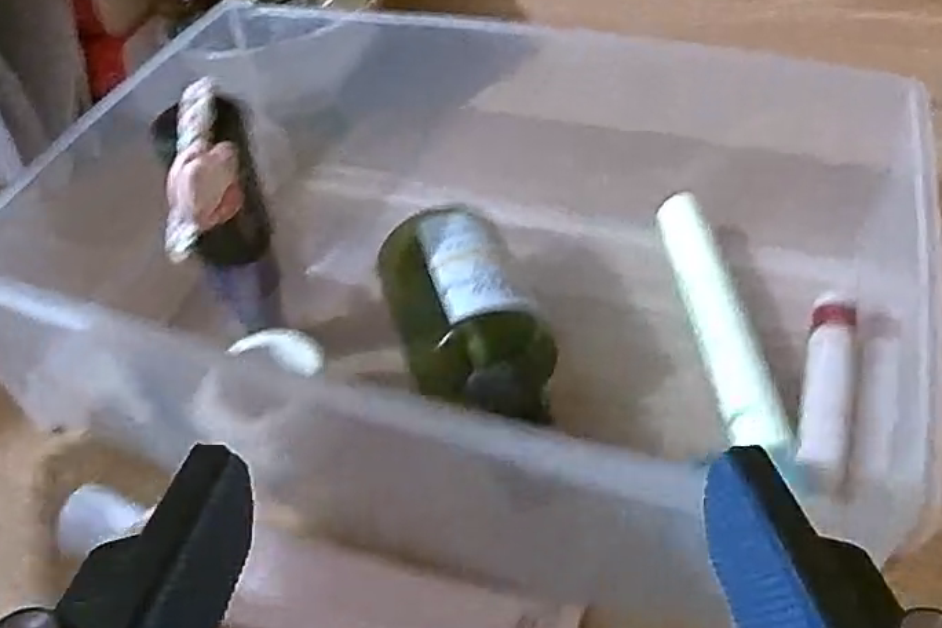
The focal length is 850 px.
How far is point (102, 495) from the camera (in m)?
0.22
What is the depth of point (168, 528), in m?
0.09
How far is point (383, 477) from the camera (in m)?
0.19
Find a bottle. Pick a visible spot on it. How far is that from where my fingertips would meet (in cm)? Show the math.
Where the fingertips would meet: at (479, 487), depth ≈ 12.9 cm
Bottle: at (462, 303), depth ≈ 22.5 cm
Ahead = object depth - fingertip depth = 22.5 - 12.9 = 9.6 cm
Right of the fingertips ≈ -0.4 cm
Down from the fingertips ≈ -2.3 cm
Straight-line distance = √(ahead² + right² + down²) = √(9.6² + (-0.4)² + (-2.3)²) = 9.9 cm
